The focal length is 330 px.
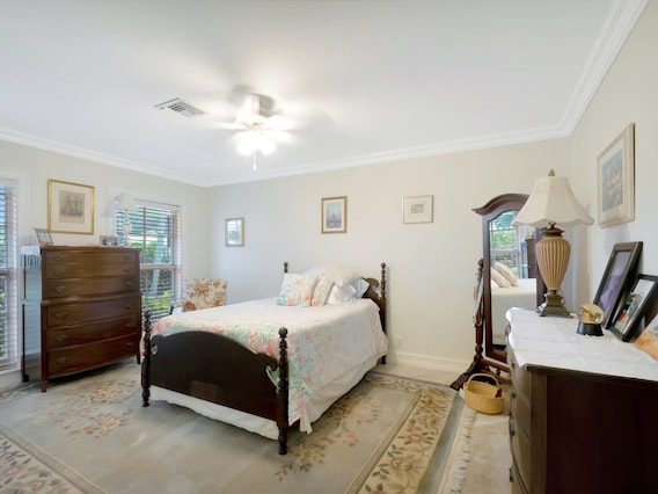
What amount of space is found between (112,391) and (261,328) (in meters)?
1.75

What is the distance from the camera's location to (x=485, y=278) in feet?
9.54

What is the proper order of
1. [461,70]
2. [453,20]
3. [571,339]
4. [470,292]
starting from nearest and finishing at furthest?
[571,339] < [453,20] < [461,70] < [470,292]

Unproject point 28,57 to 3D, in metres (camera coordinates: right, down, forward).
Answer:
(-1.75, -1.10, 1.90)

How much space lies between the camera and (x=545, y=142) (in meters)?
3.11

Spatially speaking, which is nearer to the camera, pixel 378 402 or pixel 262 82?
pixel 262 82

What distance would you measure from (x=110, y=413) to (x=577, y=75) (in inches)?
161

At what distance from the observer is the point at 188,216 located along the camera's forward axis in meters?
4.82

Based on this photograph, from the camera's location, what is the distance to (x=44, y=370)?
2938mm

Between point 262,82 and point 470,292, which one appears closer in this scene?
point 262,82

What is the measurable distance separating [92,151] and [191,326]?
8.32ft

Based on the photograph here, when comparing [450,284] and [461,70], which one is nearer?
[461,70]

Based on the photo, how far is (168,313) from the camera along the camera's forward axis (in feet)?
14.7

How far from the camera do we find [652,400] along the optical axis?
91 cm

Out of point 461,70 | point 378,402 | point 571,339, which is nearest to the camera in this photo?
point 571,339

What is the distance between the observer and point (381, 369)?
355 cm

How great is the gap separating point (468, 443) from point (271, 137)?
2.93 m

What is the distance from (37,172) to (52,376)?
1987 mm

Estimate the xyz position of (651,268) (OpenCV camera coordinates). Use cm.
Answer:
(135, 9, 141)

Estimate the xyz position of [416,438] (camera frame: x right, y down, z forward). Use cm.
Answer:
(58, 128, 222)

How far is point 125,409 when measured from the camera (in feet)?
8.53

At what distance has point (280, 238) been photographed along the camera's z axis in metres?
4.44

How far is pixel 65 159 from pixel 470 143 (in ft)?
13.9
